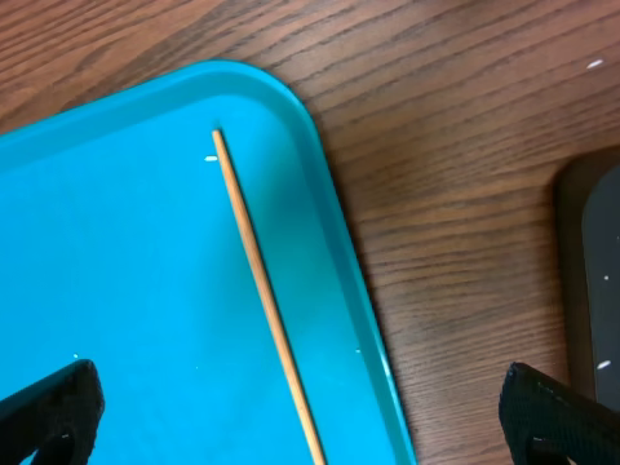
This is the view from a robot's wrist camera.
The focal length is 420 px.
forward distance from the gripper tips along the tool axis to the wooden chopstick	13.9 centimetres
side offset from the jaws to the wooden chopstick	3.5 centimetres left
